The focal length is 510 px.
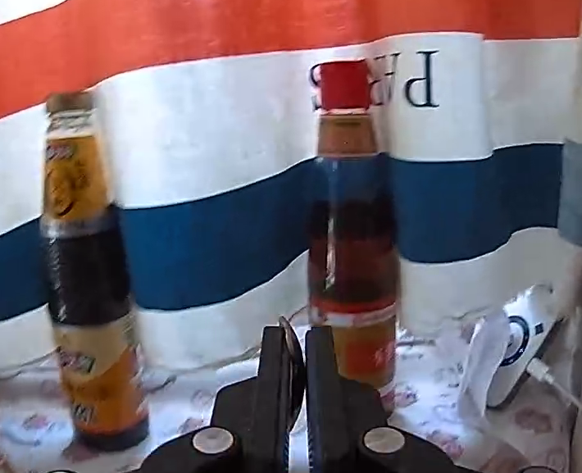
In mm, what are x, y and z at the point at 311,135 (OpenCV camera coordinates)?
(14, -69, 342)

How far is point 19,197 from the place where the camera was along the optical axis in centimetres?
32.0

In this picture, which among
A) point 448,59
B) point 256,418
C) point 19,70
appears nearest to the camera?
point 256,418

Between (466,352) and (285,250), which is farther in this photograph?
(466,352)

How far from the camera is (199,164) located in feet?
0.925

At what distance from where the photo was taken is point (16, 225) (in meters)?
0.324

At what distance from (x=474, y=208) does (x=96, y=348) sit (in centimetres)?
25.8

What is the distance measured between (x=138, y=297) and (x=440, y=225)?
0.639 feet

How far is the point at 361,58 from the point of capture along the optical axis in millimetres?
337

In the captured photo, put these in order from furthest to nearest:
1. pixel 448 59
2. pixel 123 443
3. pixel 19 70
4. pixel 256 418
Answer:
1. pixel 123 443
2. pixel 19 70
3. pixel 448 59
4. pixel 256 418

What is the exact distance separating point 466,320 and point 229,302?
159mm

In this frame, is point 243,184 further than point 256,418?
Yes

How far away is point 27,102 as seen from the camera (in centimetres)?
30.6

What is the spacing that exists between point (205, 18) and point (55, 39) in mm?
116

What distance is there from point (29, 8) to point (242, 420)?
1.051ft

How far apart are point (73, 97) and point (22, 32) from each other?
0.072 meters

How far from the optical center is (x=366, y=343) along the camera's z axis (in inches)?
13.24

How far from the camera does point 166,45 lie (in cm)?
25.9

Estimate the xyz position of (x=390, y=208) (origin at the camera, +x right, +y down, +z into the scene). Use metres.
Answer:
(0.066, -0.018, 0.330)

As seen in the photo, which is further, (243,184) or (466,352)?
(466,352)

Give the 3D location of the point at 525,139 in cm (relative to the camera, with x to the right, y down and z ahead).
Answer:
(16.6, -6.7, 32.4)

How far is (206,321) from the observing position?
30.3 cm

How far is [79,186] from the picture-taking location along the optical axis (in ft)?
0.950
